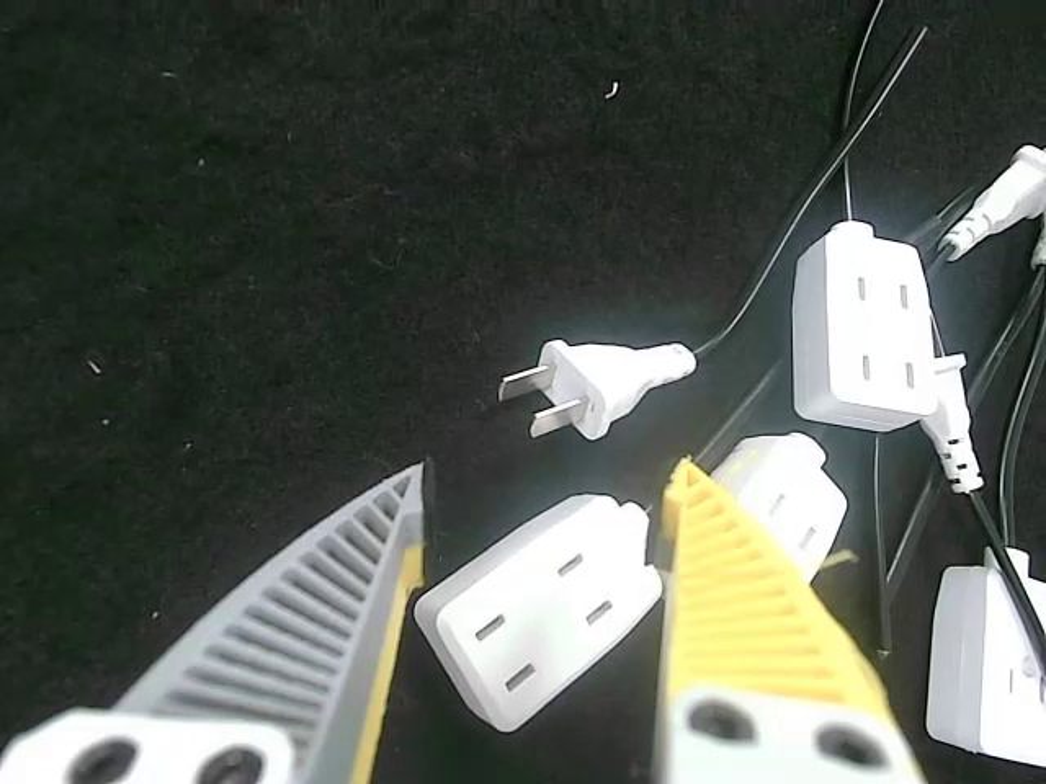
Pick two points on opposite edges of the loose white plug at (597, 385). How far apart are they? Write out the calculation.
Actual size ≈ 2.1 cm
Edge pixels: (596, 440), (598, 345)
Size in pixels = √((598 - 596)² + (440 - 345)²) = 95 px
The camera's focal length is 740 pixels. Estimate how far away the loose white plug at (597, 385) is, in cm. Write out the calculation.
Depth = focal length · actual size / size in pixels = 740 · 2.1 / 95 = 16.4 cm
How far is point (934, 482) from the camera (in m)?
0.20
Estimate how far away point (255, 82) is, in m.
0.16
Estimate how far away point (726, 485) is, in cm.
17.2
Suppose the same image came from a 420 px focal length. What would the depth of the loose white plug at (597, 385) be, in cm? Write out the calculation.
Depth = focal length · actual size / size in pixels = 420 · 2.1 / 95 = 9.3 cm
